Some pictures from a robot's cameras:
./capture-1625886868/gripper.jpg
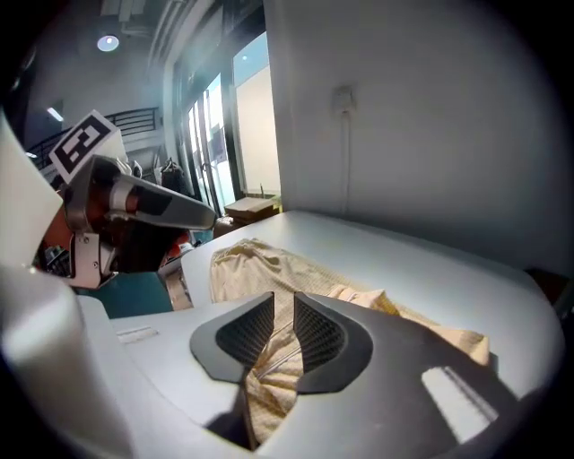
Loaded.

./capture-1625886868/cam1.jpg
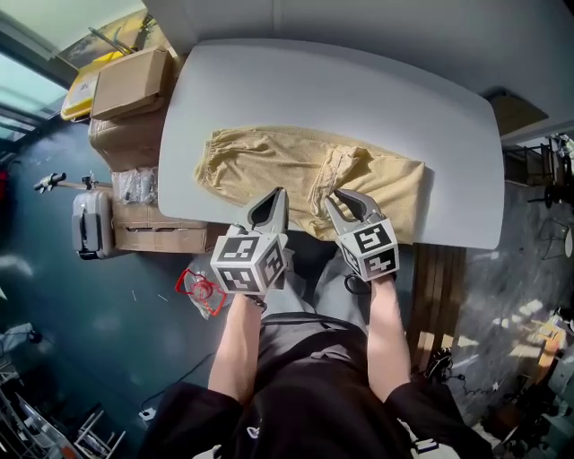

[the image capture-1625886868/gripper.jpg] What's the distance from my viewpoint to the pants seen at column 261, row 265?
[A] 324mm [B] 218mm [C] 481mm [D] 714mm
A
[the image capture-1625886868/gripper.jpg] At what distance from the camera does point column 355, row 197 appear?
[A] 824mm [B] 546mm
B
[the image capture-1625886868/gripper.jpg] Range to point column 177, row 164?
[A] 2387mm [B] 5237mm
A
